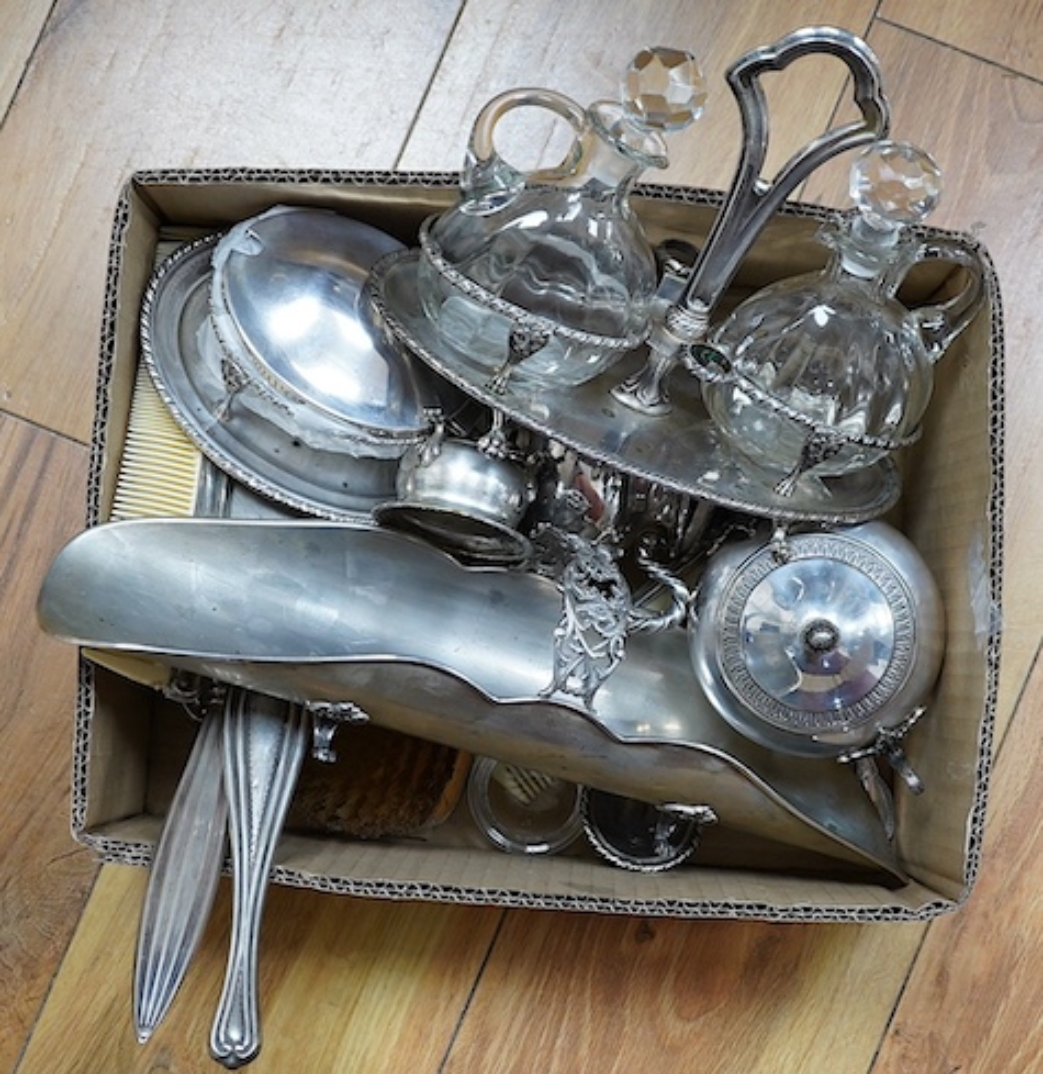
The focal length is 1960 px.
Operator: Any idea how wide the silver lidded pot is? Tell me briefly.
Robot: I'd estimate 12.1 cm.
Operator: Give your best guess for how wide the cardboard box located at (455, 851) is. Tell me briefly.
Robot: Something like 45.0 cm.
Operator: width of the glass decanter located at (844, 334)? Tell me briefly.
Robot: Best guess: 9.2 cm.
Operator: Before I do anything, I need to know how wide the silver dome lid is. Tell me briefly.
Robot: Around 13.5 cm across.
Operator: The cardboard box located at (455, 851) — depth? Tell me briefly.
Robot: About 99.7 cm from the camera.
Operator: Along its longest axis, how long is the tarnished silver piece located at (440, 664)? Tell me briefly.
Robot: Looks like 40.8 cm.
